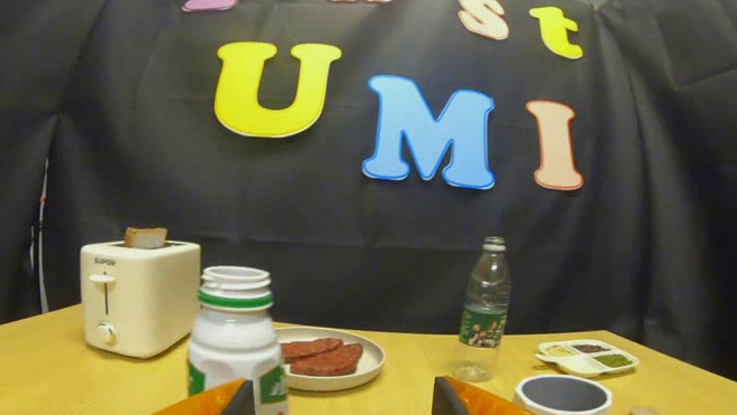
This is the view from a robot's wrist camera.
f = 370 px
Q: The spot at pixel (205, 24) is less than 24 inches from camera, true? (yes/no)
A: No.
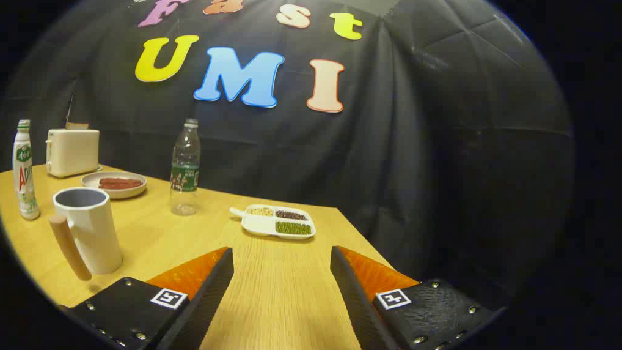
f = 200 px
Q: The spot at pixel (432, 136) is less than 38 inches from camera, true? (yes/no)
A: Yes.
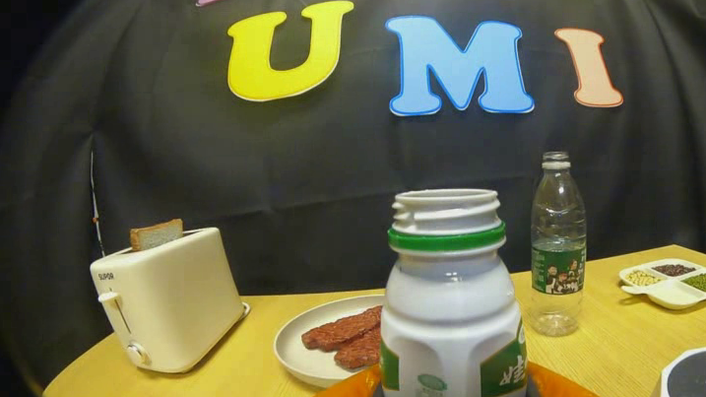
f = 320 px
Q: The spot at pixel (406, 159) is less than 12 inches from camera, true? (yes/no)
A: No.
